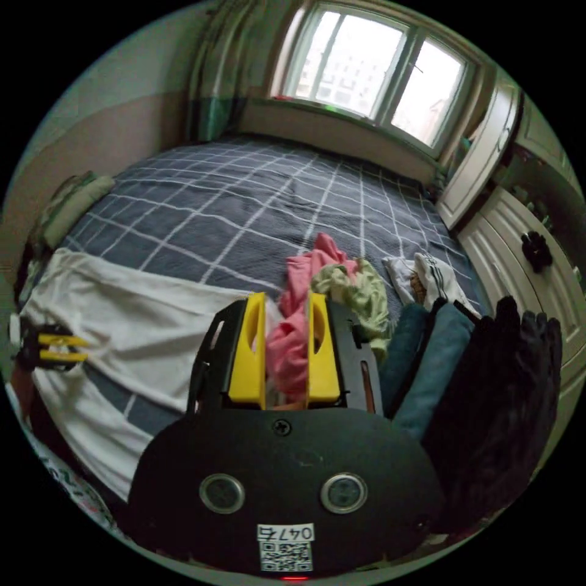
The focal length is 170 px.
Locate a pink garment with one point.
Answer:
(293, 348)

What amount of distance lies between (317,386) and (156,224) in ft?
1.926

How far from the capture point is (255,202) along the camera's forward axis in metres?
0.524

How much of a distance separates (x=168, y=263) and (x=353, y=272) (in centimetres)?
44.6

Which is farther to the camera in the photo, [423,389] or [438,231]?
[438,231]

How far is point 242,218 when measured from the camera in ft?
1.533

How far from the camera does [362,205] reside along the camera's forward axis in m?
0.682

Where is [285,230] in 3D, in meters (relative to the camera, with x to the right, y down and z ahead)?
(-0.029, -0.195, 0.481)

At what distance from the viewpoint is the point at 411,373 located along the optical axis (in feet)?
0.539

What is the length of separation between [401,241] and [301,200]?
427mm

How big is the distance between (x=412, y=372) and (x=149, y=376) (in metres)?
0.402

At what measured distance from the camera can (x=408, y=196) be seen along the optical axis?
96.9 cm

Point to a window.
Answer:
[378,73]

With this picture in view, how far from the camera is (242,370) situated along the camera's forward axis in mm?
67

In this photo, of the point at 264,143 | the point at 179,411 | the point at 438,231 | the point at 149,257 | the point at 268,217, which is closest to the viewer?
the point at 179,411

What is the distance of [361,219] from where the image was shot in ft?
1.975

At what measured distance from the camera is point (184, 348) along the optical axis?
25.1 centimetres

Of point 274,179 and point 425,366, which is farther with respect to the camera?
point 274,179

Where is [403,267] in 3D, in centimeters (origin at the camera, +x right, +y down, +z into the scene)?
(32.6, -9.0, 45.4)

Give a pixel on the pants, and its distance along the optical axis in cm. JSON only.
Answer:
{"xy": [140, 305], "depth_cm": 25.8}
